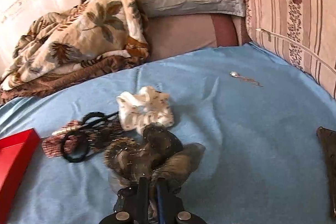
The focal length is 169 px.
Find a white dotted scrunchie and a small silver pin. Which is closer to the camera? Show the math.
White dotted scrunchie: pixel (145, 110), depth ≈ 26.4 cm
Small silver pin: pixel (245, 78), depth ≈ 32.9 cm
Compare the depths: 26.4 < 32.9
Answer: white dotted scrunchie
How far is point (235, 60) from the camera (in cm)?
40.9
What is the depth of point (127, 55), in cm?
53.0
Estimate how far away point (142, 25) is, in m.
0.454
